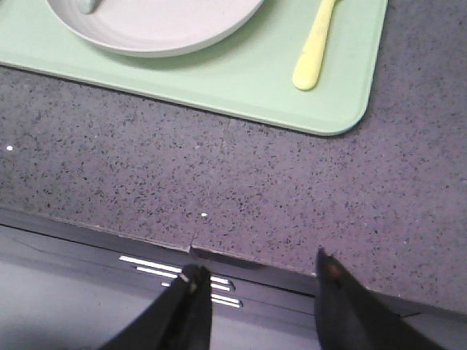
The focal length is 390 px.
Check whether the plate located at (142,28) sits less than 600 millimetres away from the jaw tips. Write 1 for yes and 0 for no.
1
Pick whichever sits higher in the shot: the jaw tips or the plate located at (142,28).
the plate located at (142,28)
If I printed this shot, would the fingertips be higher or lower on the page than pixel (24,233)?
lower
